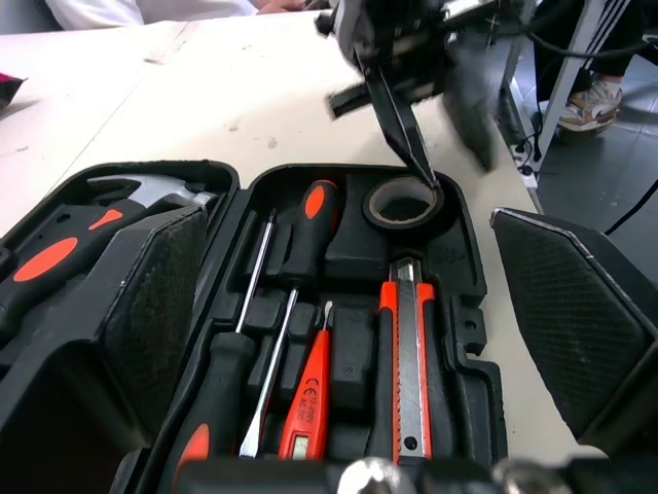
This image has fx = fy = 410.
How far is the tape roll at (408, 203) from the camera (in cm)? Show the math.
Actual size ≈ 4.9 cm
Opposite edges: (364, 203), (443, 203)
Size in pixels = 443 - 364 = 79 px
Distance from the camera = focal length × actual size / size in pixels = 410 × 4.9 / 79 = 25.4 cm
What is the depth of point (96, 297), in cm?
6.0
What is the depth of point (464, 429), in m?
0.165
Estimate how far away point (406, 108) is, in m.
0.246
